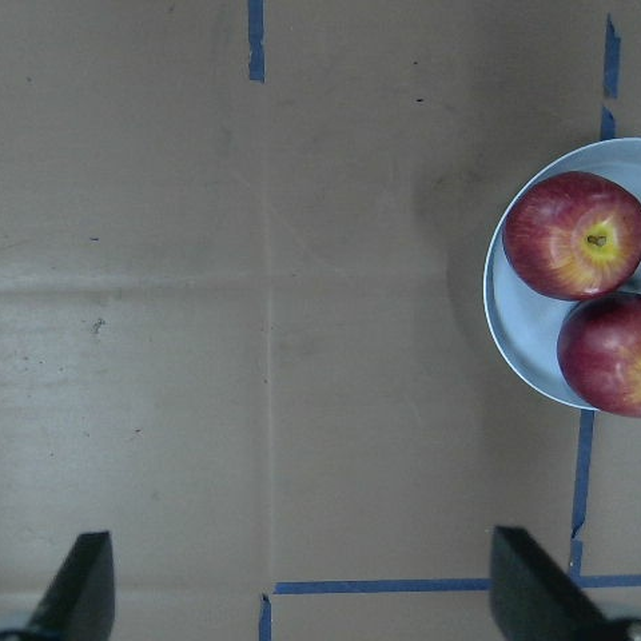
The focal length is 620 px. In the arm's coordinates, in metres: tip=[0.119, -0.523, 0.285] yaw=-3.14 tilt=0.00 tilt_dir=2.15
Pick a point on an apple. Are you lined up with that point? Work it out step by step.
Apple: at (574, 234)
Spot straight below the gripper: (271, 360)
Gap right in the image ≈ 0.176 m
Gap up in the image ≈ 0.084 m
Image right, in the arm's axes = (cos(yaw), sin(yaw)) = (cos(-3.14), sin(-3.14)) = (-1.000, -0.002)
Image up, in the arm's axes = (-sin(yaw), cos(yaw)) = (0.002, -1.000)
Move = gap right · image right + gap up · image up = 0.176 · (-1.000, -0.002) + 0.084 · (0.002, -1.000) = (-0.176, -0.084) m
Goal = tip + move = (0.119, -0.523) + (-0.176, -0.084) = (-0.057, -0.607) m
Length of the move = √((-0.176)² + (-0.084)²) = 0.195 m
Lined up (within 0.02 m)? 0.195 ≥ 0.02, so no
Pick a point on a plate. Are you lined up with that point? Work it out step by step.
Plate: at (524, 319)
Spot straight below the gripper: (271, 360)
Gap right in the image ≈ 0.177 m
Gap up in the image ≈ 0.026 m
Image right, in the arm's axes = (cos(yaw), sin(yaw)) = (cos(-3.14), sin(-3.14)) = (-1.000, -0.002)
Image up, in the arm's axes = (-sin(yaw), cos(yaw)) = (0.002, -1.000)
Move = gap right · image right + gap up · image up = 0.177 · (-1.000, -0.002) + 0.026 · (0.002, -1.000) = (-0.177, -0.026) m
Goal = tip + move = (0.119, -0.523) + (-0.177, -0.026) = (-0.058, -0.549) m
Length of the move = √((-0.177)² + (-0.026)²) = 0.179 m
Lined up (within 0.02 m)? 0.179 ≥ 0.02, so no
